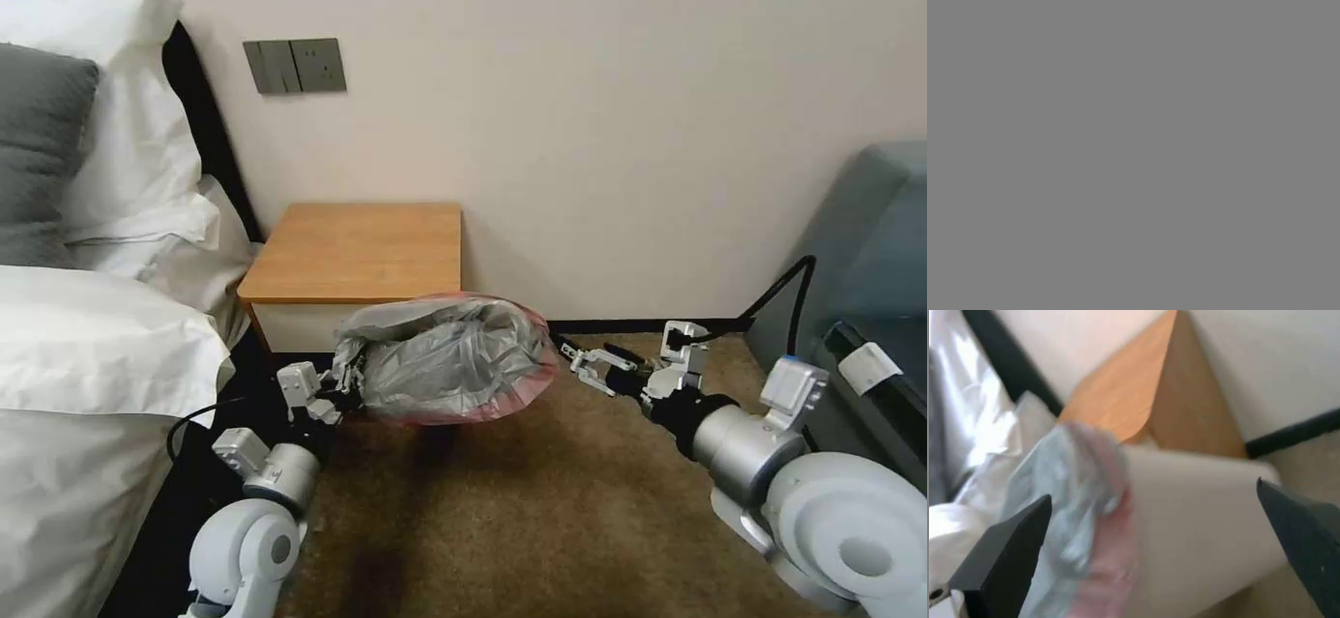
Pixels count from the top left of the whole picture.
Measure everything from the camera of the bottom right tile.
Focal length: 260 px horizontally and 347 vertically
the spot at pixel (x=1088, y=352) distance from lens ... 73 centimetres.
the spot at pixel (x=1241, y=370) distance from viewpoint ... 66 centimetres.
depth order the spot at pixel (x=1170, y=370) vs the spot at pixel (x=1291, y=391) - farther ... The spot at pixel (x=1291, y=391).
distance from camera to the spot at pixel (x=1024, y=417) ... 74 centimetres.
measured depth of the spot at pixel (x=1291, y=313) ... 55 centimetres.
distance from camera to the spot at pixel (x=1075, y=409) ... 68 centimetres.
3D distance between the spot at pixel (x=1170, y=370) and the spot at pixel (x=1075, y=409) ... 30 centimetres.
